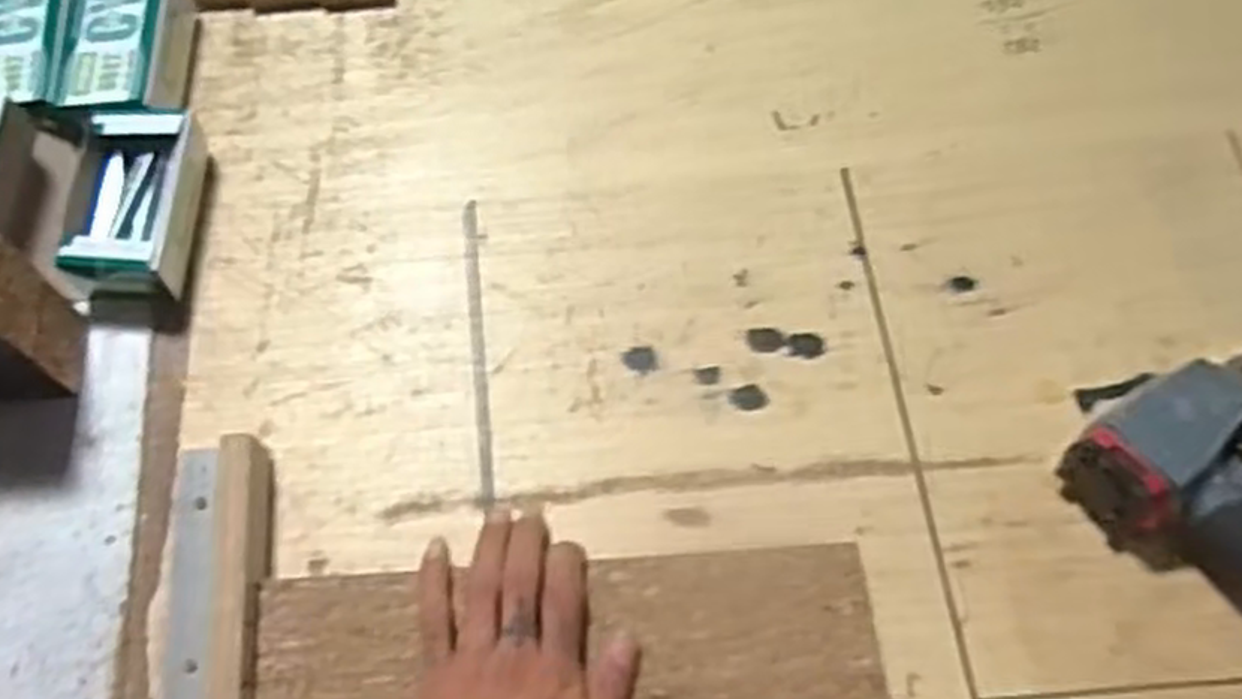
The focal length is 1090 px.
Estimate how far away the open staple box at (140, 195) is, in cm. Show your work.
Edge pixels: (134, 111), (133, 296)
Real size ≈ 11.4 cm
Size in pixels = sqrt((134 - 133)^2 + (296 - 111)^2) = 185 px
Distance from the camera = focal length * real size / size in pixels = 1090 * 11.4 / 185 = 67.2 cm
